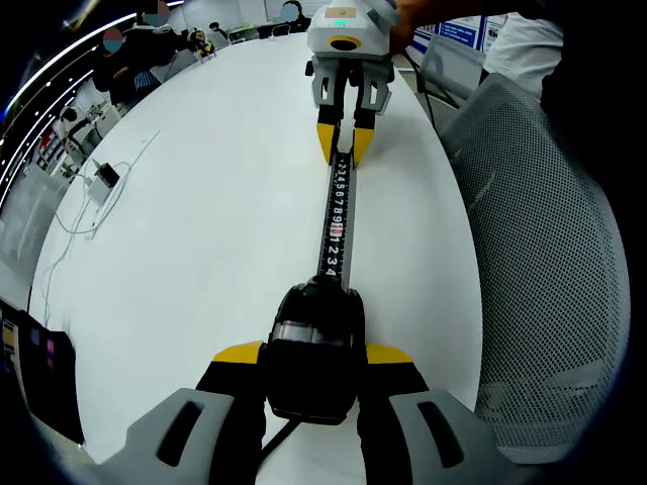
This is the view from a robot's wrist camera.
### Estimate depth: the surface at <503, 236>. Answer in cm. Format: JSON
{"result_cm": 16.6}

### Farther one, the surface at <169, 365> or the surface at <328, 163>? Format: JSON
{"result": "surface at <328, 163>"}

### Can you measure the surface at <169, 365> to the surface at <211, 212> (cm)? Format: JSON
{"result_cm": 17.2}

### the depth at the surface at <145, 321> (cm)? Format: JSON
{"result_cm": 16.3}

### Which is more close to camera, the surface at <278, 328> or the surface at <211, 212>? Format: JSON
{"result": "surface at <278, 328>"}

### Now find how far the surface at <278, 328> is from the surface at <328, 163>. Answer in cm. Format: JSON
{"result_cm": 20.6}

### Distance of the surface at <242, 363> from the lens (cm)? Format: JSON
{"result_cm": 8.1}

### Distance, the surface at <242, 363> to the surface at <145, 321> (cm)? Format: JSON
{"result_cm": 17.7}

